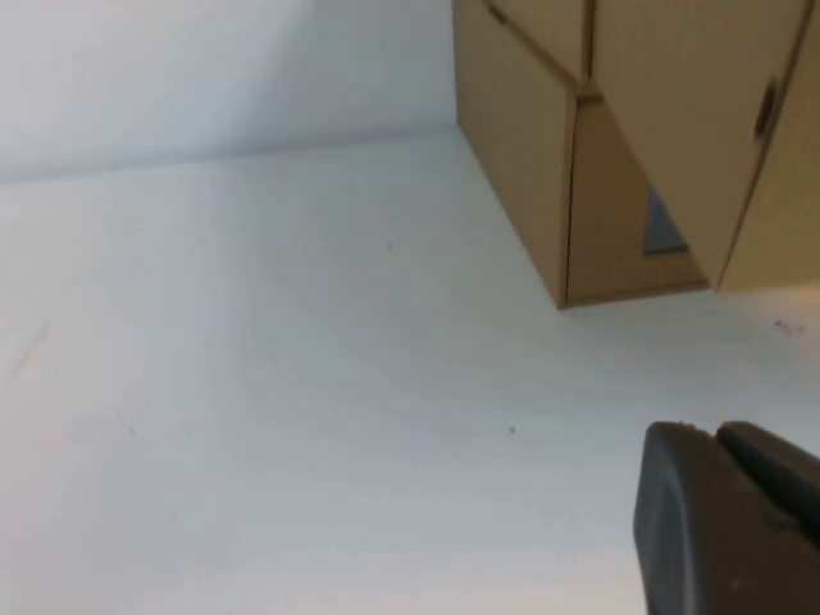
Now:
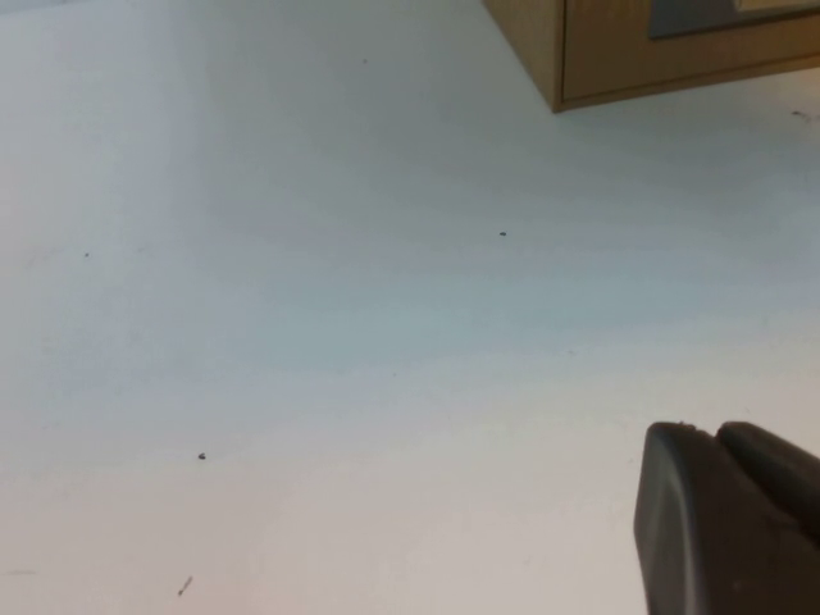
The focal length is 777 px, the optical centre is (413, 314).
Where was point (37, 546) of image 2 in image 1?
out of view
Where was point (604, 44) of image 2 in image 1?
[604, 255]
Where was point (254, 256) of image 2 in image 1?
[284, 441]
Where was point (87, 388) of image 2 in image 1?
[128, 572]
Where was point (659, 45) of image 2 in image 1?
[654, 257]
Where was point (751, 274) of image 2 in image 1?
hidden
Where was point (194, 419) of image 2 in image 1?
out of view
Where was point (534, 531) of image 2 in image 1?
out of view
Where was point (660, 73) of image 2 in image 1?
[655, 279]
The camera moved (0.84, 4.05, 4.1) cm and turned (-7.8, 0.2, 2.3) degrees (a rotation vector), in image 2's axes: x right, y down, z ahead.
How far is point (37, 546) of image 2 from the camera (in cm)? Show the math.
In image 1: out of view, so can't triangulate
Depth by eye ≈ 26.4 cm
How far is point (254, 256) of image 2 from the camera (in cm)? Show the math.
In image 1: (284, 441)
Lens distortion: small
Corrected for the turn = (284, 441) rotated by (7.8, -0.2, -2.3) degrees = (286, 339)
Parallax in y = 339 - 256 = 83 px
Pixels from centre = 339 - 314 = 25 px
Depth = (focal length * move down - pixels from centre * move ahead) / parallax = (777 * 4.05 - 25 * 4.1) / 83 = (3146.85 - 102.5) / 83 = 3044.35 / 83 = 36.7 cm
